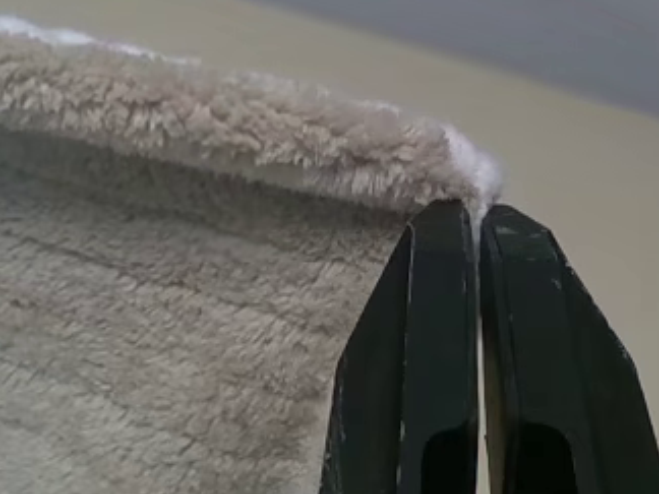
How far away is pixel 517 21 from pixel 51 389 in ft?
3.174

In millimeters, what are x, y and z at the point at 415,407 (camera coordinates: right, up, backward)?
(9, -17, -85)

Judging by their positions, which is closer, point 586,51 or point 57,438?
point 57,438

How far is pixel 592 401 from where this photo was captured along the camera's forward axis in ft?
0.282

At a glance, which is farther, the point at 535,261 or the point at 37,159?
the point at 37,159

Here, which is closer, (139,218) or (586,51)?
(139,218)

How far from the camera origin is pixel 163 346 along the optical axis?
17.3cm

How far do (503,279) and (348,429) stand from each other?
0.110 ft

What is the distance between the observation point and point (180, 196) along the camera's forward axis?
0.561 ft

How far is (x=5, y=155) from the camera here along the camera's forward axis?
179 millimetres

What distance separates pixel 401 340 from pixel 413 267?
0.015 meters

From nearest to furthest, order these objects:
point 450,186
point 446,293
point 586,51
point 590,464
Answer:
1. point 590,464
2. point 446,293
3. point 450,186
4. point 586,51

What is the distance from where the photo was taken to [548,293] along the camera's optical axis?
10.3 centimetres

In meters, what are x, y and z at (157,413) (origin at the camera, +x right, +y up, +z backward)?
(-0.035, -0.034, -0.173)

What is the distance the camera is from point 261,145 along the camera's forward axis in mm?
152

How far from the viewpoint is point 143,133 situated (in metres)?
0.155

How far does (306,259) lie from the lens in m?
0.165

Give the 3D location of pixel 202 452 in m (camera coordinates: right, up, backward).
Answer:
(-0.026, -0.042, -0.171)

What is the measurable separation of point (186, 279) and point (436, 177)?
0.195ft

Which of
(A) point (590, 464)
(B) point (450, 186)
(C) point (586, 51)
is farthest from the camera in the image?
(C) point (586, 51)

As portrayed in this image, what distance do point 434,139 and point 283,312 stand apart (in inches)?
1.85

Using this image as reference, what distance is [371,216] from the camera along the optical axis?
0.523 ft
